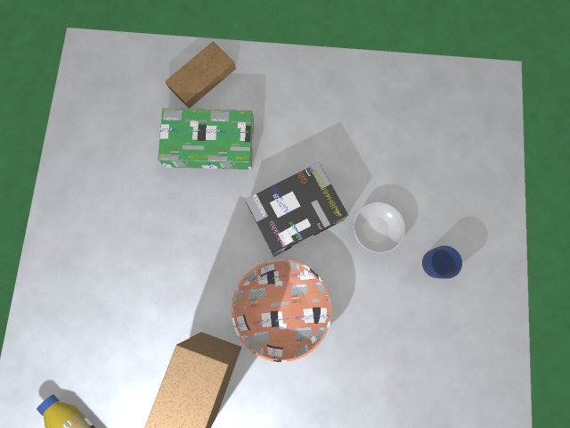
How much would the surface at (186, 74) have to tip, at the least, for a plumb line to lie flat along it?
~90 degrees
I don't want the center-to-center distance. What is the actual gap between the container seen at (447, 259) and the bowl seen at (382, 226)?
~5.0 cm
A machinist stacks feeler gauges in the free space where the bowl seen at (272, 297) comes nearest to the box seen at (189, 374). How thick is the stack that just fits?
~1.3 cm
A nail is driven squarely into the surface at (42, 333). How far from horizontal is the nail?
~90 degrees
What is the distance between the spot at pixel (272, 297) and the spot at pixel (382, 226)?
~23.5 cm
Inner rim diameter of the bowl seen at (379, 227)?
~8.7 cm
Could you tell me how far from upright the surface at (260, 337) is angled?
~47 degrees
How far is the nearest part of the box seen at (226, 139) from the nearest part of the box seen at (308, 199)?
~5.8 cm
